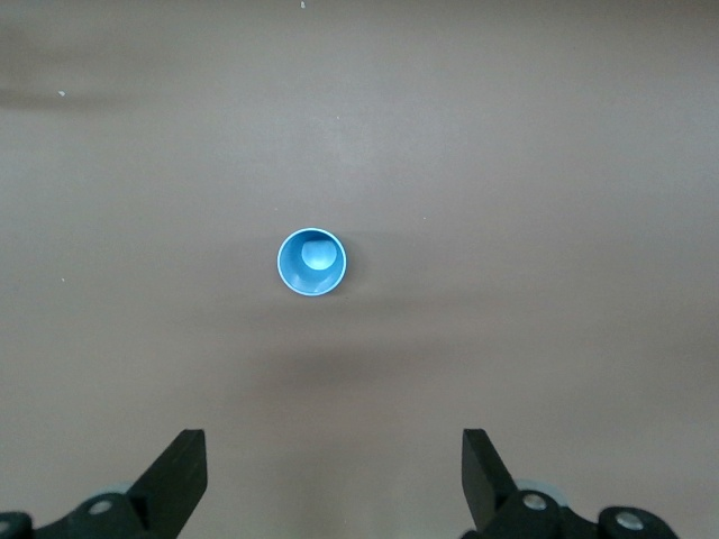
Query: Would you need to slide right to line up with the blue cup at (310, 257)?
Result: no
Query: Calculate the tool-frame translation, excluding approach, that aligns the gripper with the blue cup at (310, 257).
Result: 6.0 centimeters to the left and 4.7 centimeters up
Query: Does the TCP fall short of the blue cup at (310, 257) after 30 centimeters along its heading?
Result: yes
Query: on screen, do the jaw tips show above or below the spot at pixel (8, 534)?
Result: above
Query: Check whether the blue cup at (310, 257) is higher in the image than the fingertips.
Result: yes
